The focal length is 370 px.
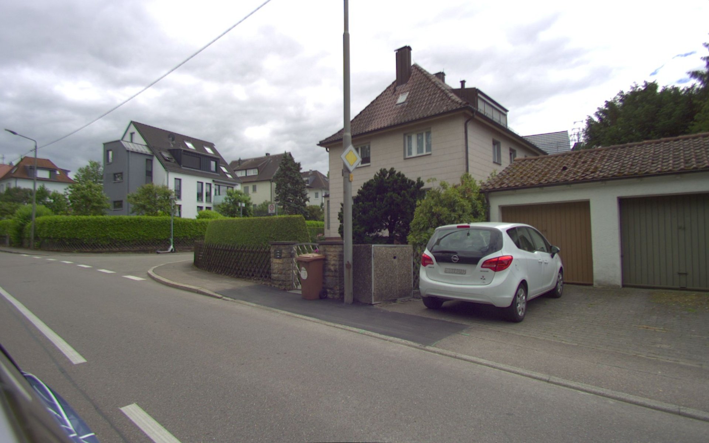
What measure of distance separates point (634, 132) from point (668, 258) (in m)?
11.3

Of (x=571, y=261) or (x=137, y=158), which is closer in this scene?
(x=571, y=261)

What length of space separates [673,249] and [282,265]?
8.92 meters

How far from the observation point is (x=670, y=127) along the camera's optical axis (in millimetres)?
15280

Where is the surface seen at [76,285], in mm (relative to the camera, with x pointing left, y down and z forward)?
(7377, 1716, 9967)

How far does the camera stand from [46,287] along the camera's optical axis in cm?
971

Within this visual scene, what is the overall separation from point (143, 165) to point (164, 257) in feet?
77.3

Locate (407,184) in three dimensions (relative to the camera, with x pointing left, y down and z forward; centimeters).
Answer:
(-213, -127, 1338)

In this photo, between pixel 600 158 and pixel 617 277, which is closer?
pixel 617 277

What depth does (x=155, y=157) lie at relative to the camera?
134ft

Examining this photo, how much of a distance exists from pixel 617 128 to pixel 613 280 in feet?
36.7

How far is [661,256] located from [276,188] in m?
48.5

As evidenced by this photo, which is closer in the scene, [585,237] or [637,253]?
[637,253]

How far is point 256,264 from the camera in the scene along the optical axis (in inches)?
385

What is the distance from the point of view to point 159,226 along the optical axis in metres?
26.6

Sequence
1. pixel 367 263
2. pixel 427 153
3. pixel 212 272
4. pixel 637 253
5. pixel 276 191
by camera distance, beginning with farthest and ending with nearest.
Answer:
1. pixel 276 191
2. pixel 427 153
3. pixel 212 272
4. pixel 637 253
5. pixel 367 263

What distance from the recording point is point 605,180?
8.87 meters

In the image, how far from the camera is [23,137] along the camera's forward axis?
26.4 metres

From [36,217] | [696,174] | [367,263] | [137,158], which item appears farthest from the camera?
[137,158]

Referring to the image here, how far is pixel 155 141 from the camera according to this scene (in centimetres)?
4298

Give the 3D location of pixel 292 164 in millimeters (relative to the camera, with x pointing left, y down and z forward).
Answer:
(8195, -7801, 53127)

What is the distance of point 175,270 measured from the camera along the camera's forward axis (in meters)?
12.9

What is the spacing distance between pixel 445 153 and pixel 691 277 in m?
10.3
